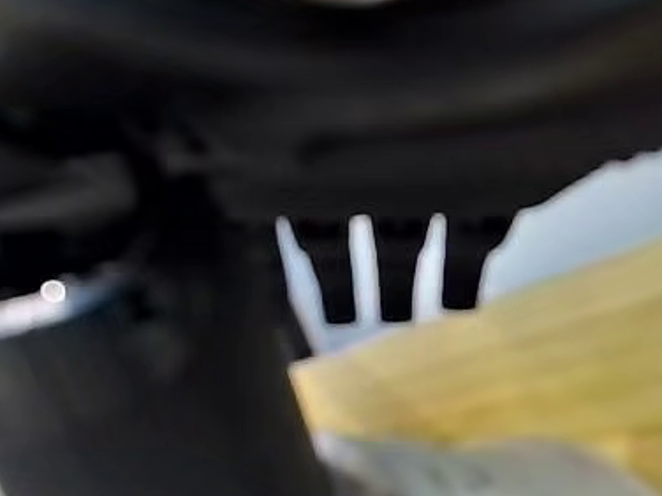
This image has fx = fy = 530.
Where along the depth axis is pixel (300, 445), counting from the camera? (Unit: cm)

6.8cm

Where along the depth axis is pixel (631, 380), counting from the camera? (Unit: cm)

19.0cm

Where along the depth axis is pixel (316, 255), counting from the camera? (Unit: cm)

12.2cm

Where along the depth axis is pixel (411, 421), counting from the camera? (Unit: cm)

25.4cm

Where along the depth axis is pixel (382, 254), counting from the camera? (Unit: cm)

13.2cm

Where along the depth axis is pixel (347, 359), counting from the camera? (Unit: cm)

28.2cm

